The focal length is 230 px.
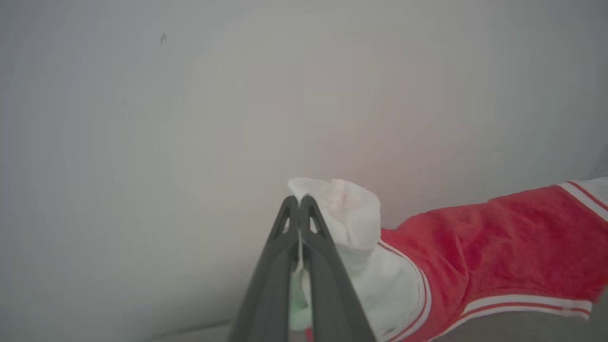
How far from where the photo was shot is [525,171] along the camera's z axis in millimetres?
396

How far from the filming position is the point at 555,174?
400 mm

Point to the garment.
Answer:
(493, 242)
